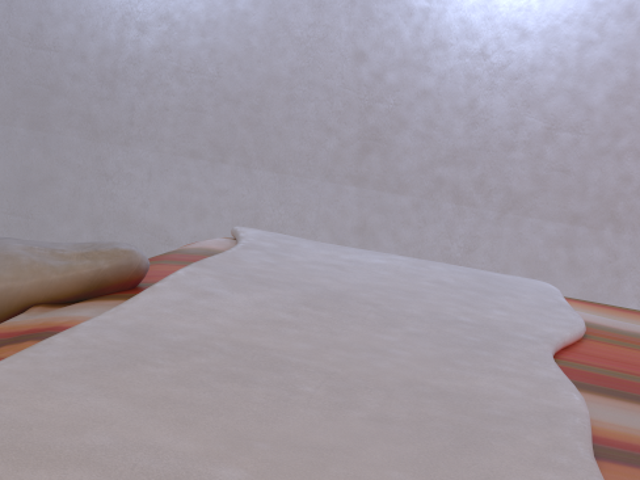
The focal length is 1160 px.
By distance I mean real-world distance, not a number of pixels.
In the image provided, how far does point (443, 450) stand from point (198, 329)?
0.34 metres

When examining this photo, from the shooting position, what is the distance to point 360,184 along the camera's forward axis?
127 inches

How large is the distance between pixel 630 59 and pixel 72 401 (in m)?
2.50

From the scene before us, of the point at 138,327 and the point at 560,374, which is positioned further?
the point at 560,374

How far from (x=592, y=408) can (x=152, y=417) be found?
51 centimetres

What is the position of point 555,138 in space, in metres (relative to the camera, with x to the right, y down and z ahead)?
(0.62, -0.27, 3.13)

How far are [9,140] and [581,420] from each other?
2626mm

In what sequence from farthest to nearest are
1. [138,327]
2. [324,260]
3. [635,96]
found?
[635,96] → [324,260] → [138,327]

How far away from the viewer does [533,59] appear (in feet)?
10.2

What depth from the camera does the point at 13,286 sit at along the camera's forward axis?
1.32 meters

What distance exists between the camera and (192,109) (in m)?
3.28

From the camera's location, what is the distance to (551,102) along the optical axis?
10.2 feet

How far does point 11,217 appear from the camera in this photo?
341 cm

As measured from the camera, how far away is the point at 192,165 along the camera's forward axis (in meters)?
3.30

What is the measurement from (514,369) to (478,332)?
160mm

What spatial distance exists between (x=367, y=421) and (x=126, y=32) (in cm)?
252

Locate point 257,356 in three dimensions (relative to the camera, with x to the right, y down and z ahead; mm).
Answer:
(-59, 109, 1093)

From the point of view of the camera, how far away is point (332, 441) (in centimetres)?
88

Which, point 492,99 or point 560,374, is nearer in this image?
point 560,374

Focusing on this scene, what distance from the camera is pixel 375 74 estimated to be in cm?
318

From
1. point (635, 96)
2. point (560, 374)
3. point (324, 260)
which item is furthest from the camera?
point (635, 96)

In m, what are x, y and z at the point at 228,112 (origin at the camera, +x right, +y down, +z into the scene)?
(-0.26, -0.36, 3.26)

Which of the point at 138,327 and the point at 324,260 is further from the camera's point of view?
the point at 324,260
